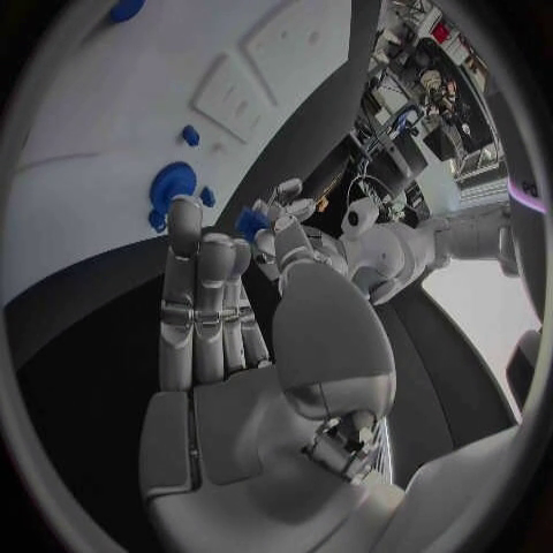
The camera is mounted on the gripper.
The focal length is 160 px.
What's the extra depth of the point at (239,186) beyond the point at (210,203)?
7.8 centimetres
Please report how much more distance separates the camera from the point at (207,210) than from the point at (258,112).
10.2 centimetres
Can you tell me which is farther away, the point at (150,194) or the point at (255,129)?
the point at (255,129)
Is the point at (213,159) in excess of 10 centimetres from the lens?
yes
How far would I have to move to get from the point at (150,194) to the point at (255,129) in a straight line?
16.0 centimetres
